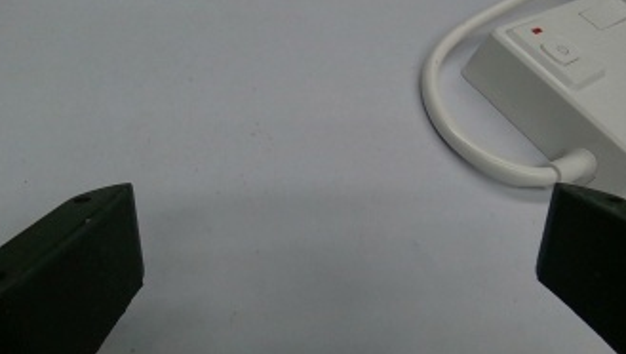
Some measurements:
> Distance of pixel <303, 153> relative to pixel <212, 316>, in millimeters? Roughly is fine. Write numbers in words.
Sixty-five millimetres.
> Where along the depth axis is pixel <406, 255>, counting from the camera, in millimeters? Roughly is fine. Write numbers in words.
One hundred thirty-five millimetres.
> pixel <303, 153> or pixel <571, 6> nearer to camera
Pixel <303, 153>.
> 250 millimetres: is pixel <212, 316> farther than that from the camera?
No.
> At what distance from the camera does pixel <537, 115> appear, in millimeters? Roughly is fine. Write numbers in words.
One hundred seventy-five millimetres.
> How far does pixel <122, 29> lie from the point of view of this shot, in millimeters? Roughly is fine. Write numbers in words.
One hundred sixty-five millimetres.
